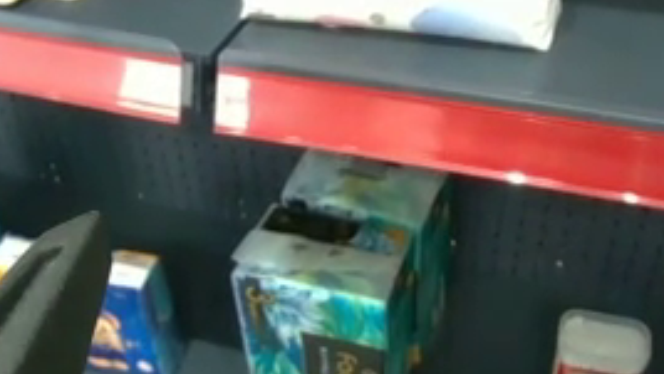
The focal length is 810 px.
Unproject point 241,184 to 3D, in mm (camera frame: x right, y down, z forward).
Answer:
(-98, 1, 883)

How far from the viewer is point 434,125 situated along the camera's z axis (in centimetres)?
45.8

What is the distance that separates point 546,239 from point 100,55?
489mm

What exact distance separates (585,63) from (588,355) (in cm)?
33.0

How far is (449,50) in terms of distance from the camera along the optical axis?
494 millimetres

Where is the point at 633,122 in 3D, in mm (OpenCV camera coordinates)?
(160, -33, 427)

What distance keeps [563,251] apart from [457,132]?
408mm

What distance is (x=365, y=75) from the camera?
471 mm

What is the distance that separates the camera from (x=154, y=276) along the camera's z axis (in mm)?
712

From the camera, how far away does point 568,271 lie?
824 millimetres

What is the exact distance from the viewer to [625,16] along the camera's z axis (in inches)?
20.76

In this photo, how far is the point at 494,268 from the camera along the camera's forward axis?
0.85m

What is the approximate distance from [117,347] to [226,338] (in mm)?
112

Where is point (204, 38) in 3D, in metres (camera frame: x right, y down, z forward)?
(-0.078, -0.089, 0.509)

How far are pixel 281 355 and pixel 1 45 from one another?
323 mm

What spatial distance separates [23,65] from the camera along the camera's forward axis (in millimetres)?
530

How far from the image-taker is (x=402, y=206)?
0.69 meters
